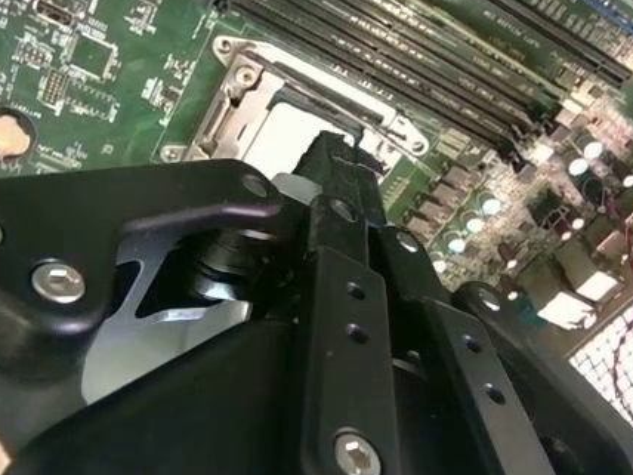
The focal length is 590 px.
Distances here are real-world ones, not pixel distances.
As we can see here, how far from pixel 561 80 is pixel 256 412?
0.219 metres

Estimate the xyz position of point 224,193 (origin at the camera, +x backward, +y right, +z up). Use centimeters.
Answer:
(-10.3, -1.6, 0.8)

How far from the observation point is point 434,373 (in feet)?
0.297

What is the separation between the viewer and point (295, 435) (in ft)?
0.215

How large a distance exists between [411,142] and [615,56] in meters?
0.088

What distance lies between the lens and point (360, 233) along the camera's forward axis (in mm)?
118

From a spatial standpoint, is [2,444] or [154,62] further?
[154,62]

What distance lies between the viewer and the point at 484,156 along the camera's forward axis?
26.4 cm

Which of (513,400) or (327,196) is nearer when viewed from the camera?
(513,400)

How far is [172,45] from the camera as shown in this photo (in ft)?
0.747

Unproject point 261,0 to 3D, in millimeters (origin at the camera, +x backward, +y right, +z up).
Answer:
(-217, -21, 90)

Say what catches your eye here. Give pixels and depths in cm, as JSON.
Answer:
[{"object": "socket", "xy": [272, 117], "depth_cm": 24.0}]

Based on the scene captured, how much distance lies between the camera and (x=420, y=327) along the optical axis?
0.326 feet

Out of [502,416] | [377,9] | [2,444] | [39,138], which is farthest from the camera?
[39,138]

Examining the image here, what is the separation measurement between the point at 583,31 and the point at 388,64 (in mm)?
78

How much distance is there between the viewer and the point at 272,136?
0.245 metres

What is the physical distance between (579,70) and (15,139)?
0.780 ft

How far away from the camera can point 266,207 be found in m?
0.108
